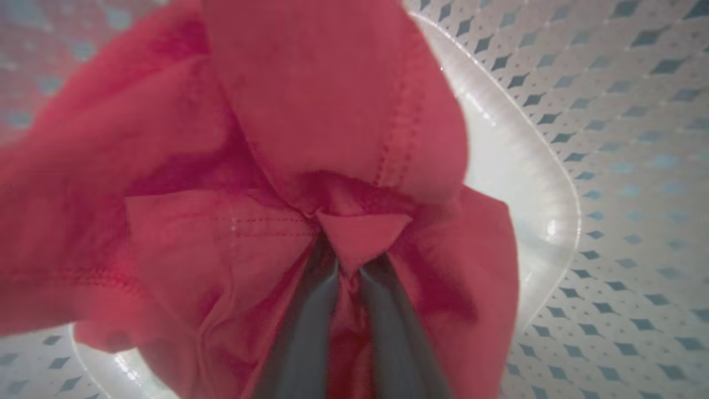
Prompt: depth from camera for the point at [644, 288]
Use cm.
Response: about 9.4 centimetres

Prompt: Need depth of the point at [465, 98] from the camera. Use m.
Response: about 0.138 metres

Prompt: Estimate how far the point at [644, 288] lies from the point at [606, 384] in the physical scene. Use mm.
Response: about 38 millimetres

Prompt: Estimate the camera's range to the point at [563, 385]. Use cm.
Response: about 9.9 centimetres

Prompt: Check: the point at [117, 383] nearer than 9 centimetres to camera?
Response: nope

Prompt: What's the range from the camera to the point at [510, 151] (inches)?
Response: about 5.5 inches

